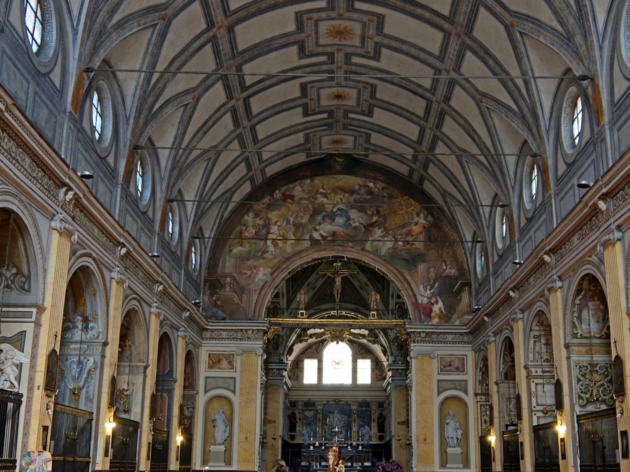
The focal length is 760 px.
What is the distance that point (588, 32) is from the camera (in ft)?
56.7

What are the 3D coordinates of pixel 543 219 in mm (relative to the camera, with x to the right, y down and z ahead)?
(6830, -486, 22405)

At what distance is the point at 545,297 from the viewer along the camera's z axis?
21.7 meters

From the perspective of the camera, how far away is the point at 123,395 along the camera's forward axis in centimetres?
2334

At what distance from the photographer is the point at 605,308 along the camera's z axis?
19.5 m

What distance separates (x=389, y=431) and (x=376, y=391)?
170 inches

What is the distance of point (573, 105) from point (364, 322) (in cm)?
1569

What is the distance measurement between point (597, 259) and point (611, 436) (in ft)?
13.6

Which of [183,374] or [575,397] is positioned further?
[183,374]

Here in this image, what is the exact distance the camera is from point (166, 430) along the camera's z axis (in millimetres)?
27033

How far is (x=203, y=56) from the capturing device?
912 inches

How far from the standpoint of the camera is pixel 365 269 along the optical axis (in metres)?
42.4

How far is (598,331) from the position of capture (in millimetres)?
19394

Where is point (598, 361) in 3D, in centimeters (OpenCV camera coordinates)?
(734, 326, 1926)

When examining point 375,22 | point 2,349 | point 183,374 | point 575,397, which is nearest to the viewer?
point 2,349

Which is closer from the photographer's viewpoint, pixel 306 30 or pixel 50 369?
pixel 50 369

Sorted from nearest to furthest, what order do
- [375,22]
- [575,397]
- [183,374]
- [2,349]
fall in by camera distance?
[2,349] < [575,397] < [375,22] < [183,374]

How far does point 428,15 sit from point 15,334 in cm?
1433

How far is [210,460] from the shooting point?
102 ft

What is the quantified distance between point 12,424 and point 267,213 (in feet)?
64.7

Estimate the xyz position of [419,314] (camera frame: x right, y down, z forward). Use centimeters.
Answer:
(451, 339, 3248)

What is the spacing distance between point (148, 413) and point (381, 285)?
852 inches

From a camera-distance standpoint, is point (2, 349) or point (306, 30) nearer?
point (2, 349)
